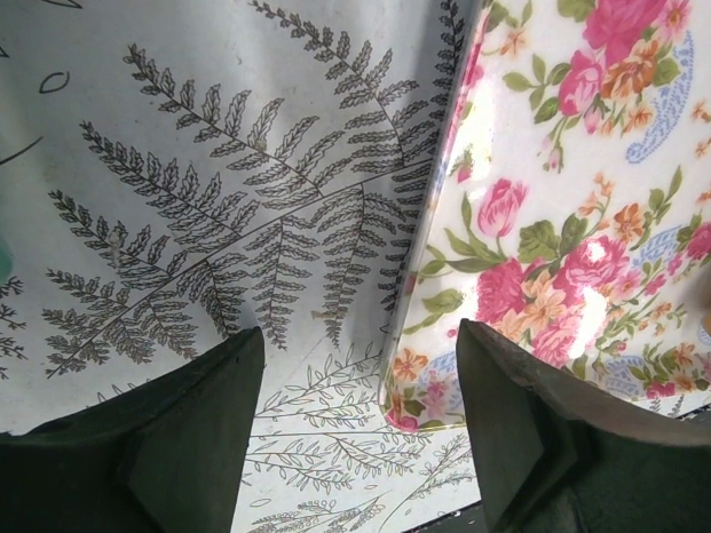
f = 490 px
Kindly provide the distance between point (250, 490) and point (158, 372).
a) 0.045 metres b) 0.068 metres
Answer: b
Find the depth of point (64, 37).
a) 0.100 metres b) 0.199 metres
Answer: a
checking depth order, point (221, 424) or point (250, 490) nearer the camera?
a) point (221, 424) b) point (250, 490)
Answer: a
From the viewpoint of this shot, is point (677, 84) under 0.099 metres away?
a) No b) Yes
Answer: a
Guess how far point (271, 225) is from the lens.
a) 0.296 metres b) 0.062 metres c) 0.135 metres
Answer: c
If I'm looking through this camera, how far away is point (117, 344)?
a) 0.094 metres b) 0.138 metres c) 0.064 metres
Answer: b
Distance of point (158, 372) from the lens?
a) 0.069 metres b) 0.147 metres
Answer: b
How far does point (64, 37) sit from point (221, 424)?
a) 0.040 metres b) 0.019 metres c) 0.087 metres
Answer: c
